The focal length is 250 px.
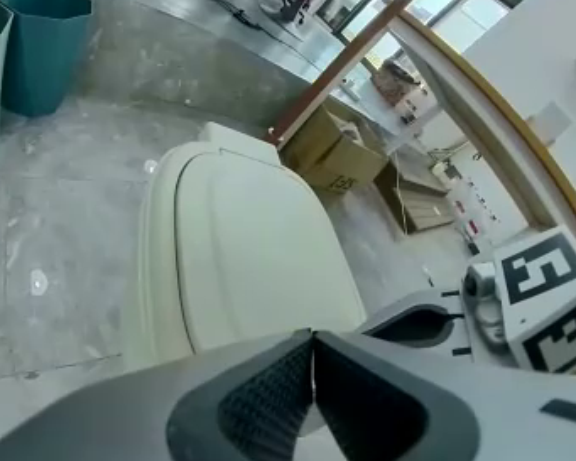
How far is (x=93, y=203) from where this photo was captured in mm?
534

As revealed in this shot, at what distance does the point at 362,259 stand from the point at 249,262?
40.29 inches

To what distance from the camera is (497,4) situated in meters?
2.30

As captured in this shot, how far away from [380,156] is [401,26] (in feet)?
1.96

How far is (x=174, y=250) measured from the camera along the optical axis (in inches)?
7.08

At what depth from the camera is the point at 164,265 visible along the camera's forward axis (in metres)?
0.17

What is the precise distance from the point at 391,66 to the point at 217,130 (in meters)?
4.15

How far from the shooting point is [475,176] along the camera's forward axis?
107.02 inches

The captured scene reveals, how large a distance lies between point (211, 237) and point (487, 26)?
5.03 meters

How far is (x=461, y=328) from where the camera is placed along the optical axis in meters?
0.16

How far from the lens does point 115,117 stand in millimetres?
676

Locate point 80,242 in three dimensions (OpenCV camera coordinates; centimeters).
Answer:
(-44.8, 3.4, 47.7)

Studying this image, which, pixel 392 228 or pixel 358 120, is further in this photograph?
pixel 392 228

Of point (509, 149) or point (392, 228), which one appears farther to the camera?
point (392, 228)

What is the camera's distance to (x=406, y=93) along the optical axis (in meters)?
3.20

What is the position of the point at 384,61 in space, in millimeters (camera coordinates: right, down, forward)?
(1511, -2692, 3363)

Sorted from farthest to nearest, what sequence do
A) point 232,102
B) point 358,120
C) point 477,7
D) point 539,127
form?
point 477,7 → point 358,120 → point 232,102 → point 539,127

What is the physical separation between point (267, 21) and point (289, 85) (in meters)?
0.75

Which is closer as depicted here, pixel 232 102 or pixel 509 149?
pixel 509 149

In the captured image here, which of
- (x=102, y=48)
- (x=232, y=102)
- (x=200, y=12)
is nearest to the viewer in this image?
(x=102, y=48)

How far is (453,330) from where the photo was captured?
165mm

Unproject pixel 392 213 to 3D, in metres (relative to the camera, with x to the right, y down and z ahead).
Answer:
(0.719, -0.109, 1.659)

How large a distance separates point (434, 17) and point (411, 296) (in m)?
5.23
